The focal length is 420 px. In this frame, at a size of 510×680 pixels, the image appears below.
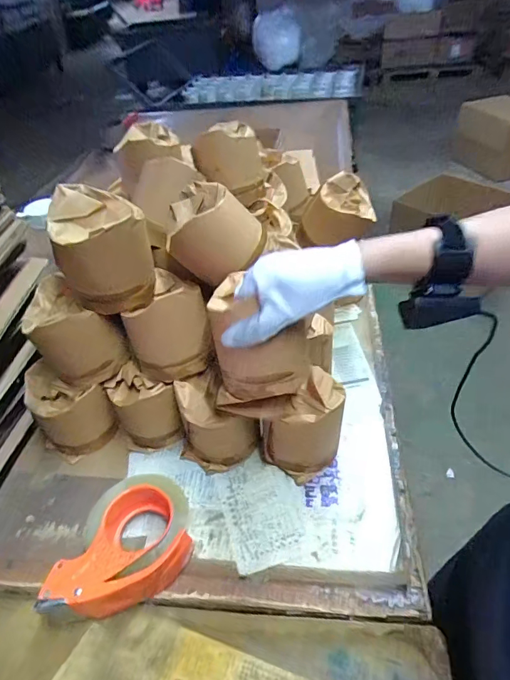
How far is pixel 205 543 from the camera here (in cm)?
49.8

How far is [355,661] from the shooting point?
409 millimetres

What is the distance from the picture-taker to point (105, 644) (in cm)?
43.8

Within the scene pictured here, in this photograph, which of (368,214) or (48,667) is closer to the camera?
(48,667)

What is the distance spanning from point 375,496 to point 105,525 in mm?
320

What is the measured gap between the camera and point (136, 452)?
590 millimetres

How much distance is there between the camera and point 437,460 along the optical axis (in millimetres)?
1452

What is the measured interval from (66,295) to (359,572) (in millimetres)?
480

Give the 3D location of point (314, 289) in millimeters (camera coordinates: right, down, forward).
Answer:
(53, -45, 376)

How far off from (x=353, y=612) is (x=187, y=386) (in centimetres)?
30.8

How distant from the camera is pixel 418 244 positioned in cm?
37.0

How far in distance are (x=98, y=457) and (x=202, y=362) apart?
21.4cm

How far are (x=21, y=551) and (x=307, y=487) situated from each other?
36.1 centimetres

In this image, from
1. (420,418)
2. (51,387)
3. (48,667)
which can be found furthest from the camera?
(420,418)

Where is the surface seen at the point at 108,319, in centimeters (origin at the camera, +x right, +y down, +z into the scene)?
(-18.3, -2.6, 52.3)

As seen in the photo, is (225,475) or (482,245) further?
(225,475)

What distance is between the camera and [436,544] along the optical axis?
127.5 centimetres

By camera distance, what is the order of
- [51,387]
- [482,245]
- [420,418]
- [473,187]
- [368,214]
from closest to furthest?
[482,245]
[51,387]
[368,214]
[420,418]
[473,187]

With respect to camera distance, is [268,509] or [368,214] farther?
[368,214]

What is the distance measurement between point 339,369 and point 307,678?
1.304ft

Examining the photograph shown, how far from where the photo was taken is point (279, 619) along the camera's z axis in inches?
17.18

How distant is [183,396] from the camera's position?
20.45 inches

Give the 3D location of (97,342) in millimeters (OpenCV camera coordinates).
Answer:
(-195, 3, 517)
